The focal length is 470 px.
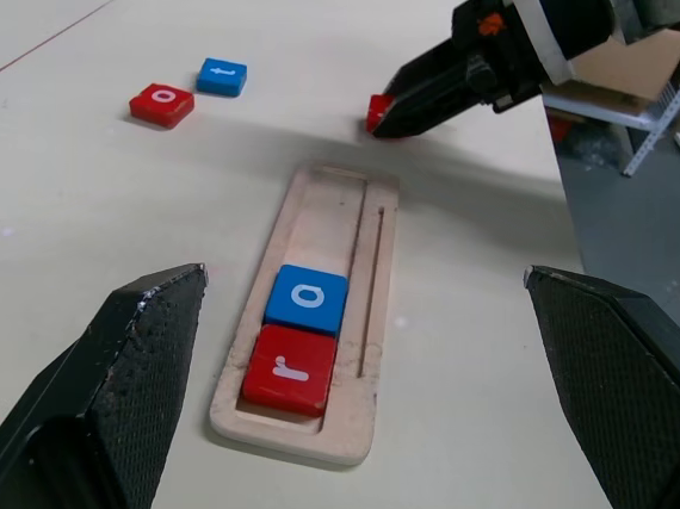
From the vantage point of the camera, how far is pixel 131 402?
6.6 cm

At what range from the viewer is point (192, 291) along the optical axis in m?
0.096

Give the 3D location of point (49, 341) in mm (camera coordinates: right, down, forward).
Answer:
(-116, 35, 184)

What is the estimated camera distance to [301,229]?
0.795 feet

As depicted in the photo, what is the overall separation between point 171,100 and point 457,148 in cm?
19.2

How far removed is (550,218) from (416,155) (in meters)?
0.091

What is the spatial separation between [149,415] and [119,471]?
1.0 centimetres

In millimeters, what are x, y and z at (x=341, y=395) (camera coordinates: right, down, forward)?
(1, 54, 181)

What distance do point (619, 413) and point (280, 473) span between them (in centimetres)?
12.2

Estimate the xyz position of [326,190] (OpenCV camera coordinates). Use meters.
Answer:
(-0.008, -0.037, 0.267)

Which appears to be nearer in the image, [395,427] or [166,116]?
[395,427]

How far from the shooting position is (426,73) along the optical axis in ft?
0.955

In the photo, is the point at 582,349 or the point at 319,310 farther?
the point at 319,310

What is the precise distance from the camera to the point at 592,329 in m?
0.080

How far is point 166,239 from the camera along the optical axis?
0.227 meters

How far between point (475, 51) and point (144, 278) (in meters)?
0.238

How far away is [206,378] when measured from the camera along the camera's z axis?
18.1cm

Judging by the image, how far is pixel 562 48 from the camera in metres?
0.238

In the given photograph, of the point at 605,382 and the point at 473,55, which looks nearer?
the point at 605,382

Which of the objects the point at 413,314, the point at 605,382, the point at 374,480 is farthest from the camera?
the point at 413,314

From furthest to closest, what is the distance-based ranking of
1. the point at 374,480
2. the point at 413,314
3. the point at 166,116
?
the point at 166,116 → the point at 413,314 → the point at 374,480

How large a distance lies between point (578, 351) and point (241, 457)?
12.4 centimetres

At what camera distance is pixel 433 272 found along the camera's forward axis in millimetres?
241
